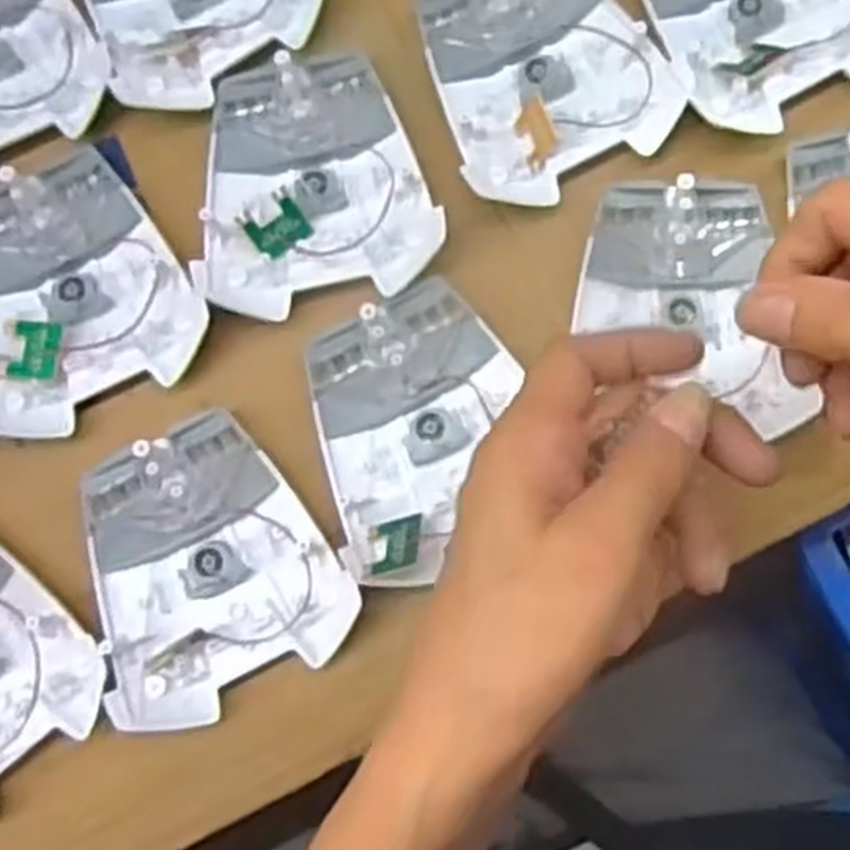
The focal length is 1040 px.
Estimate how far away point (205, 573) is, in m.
0.40
